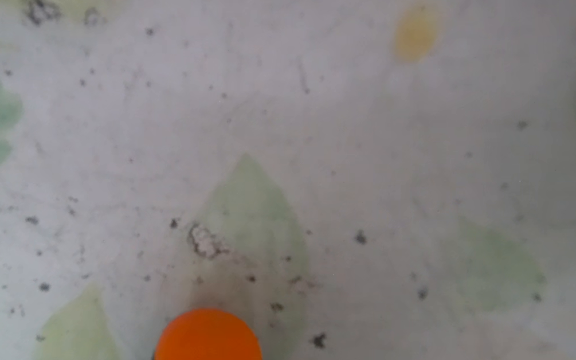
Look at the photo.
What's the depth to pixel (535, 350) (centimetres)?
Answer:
The camera is 9.3cm from pixel (535, 350).
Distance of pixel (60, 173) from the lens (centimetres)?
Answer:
The depth is 7.1cm.
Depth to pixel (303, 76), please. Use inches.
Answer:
I'd say 2.9in.
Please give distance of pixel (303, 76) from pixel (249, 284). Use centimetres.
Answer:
That's roughly 4.1cm.
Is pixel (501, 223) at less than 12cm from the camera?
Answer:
Yep.
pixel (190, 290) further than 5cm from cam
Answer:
Yep.
